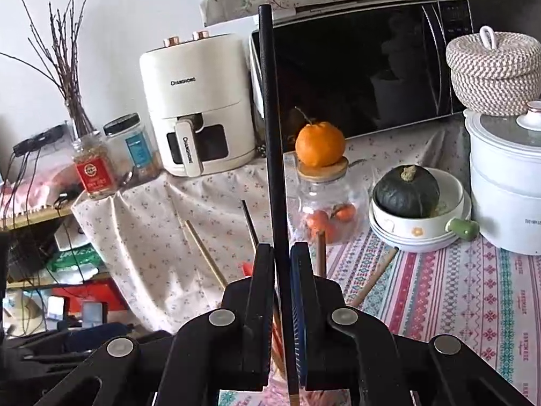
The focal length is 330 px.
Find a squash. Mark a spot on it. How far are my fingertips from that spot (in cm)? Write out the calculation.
Where the fingertips would meet: pixel (286, 259), depth ≈ 12.9 cm
Squash: pixel (408, 191), depth ≈ 46.3 cm
Forward = object depth - fingertip depth = 46.3 - 12.9 = 33.4 cm
Right of the fingertips ≈ 18.2 cm
Down from the fingertips ≈ -0.2 cm
Distance = √(forward² + right² + down²) = √(33.4² + 18.2² + (-0.2)²) = 38.0 cm
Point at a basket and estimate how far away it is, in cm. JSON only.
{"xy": [497, 70], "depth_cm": 36.8}
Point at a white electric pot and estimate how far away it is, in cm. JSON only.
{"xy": [533, 162], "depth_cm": 31.8}
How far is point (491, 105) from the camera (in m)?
0.42
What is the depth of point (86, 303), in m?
0.78
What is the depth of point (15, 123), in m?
0.87
